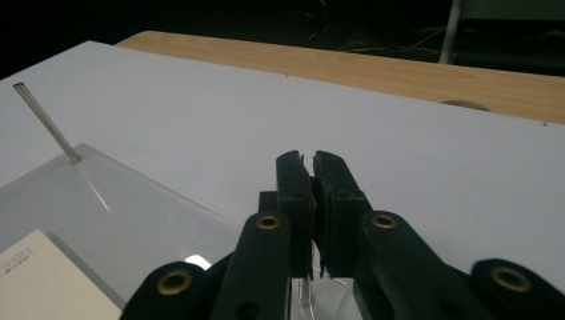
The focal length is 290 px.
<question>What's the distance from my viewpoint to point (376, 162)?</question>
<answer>The distance between the lens and point (376, 162) is 19 centimeters.</answer>
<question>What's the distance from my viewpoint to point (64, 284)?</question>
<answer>The distance between the lens and point (64, 284) is 16 centimeters.</answer>
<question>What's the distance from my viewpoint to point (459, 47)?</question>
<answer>The distance between the lens and point (459, 47) is 155 centimeters.</answer>
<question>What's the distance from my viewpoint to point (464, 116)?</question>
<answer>The distance between the lens and point (464, 116) is 20 centimeters.</answer>
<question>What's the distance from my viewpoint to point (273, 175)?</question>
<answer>The distance between the lens and point (273, 175) is 19 centimeters.</answer>
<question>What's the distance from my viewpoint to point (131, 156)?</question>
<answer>The distance between the lens and point (131, 156) is 23 centimeters.</answer>
